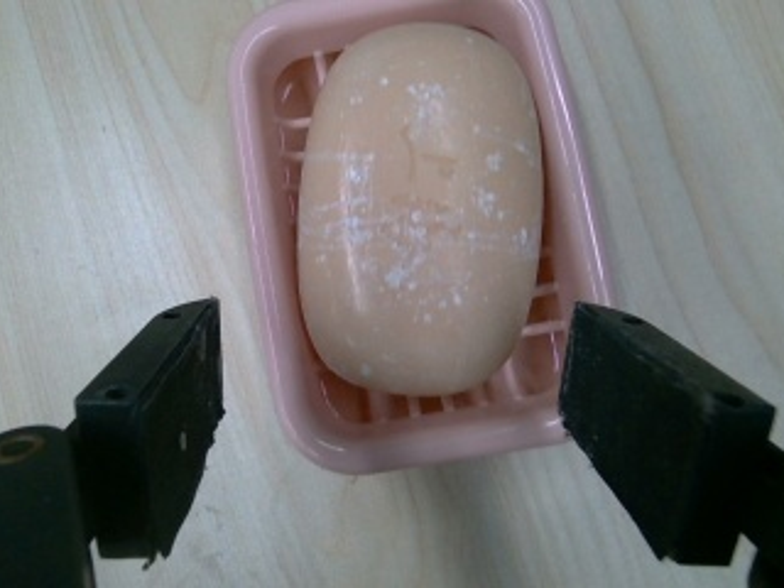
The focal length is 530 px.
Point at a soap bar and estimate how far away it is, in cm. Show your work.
Location: (422, 167)
Edges: (301, 202), (540, 214)
Span in the image = √((540 - 301)² + (214 - 202)²) = 239 px
True span ≈ 5.5 cm
Depth = focal length · true span / span in the image = 530 · 5.5 / 239 = 12.2 cm
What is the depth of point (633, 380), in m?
0.074
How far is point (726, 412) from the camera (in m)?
0.060
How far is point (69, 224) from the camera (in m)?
0.169
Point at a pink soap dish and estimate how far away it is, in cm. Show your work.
Location: (361, 432)
Edges: (250, 249), (592, 200)
Span in the image = √((592 - 250)² + (249 - 200)²) = 345 px
True span ≈ 8.2 cm
Depth = focal length · true span / span in the image = 530 · 8.2 / 345 = 12.6 cm
